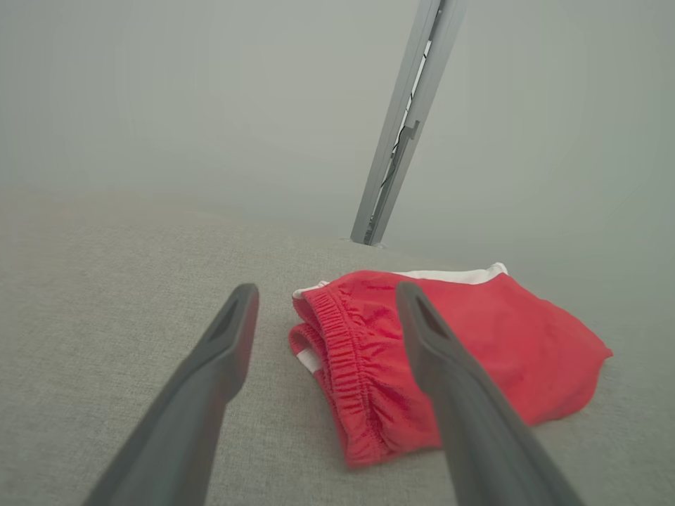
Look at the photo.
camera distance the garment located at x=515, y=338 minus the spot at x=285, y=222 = -44.4 centimeters
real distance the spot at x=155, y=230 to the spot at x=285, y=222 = 38.3 centimeters
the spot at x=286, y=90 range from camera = 59.0 centimeters
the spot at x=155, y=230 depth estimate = 34.7 centimeters
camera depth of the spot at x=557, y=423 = 24.6 centimeters
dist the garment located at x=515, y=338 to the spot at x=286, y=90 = 52.1 centimeters
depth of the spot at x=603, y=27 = 54.2 centimeters
